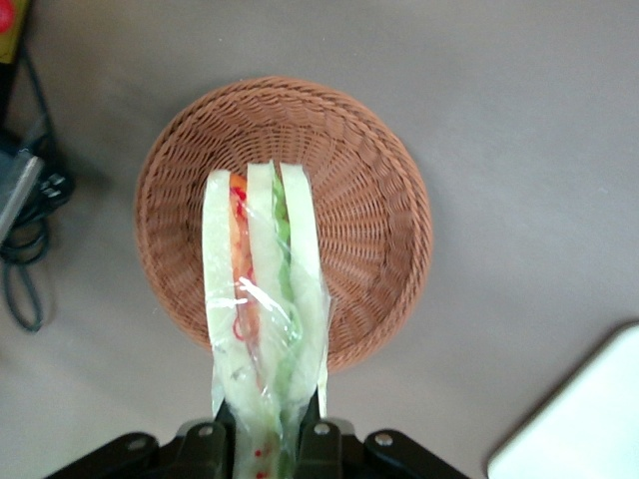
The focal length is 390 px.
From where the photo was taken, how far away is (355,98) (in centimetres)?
37.8

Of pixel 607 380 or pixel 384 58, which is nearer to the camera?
pixel 384 58

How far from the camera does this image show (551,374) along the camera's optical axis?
0.42 m

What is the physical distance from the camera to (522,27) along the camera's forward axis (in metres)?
0.34

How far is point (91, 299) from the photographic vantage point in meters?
0.49

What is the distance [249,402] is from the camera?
128 mm

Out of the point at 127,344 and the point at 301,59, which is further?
the point at 127,344

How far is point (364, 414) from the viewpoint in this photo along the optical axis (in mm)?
472

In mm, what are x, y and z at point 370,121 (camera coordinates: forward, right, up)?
(329, 41, 105)

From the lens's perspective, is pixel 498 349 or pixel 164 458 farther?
pixel 498 349

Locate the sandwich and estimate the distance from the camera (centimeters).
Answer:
(262, 310), 13.8 centimeters

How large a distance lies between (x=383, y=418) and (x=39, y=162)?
1.526ft

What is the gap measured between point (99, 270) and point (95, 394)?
18.4cm

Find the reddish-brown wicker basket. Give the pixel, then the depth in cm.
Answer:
(369, 191), 38.7 cm

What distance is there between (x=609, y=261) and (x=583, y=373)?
0.414ft

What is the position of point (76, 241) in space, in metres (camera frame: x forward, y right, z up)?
(0.467, -0.298, 0.003)

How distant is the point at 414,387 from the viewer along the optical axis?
0.45 metres

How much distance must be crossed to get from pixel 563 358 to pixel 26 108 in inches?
25.76

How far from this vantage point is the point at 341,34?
36.6 cm
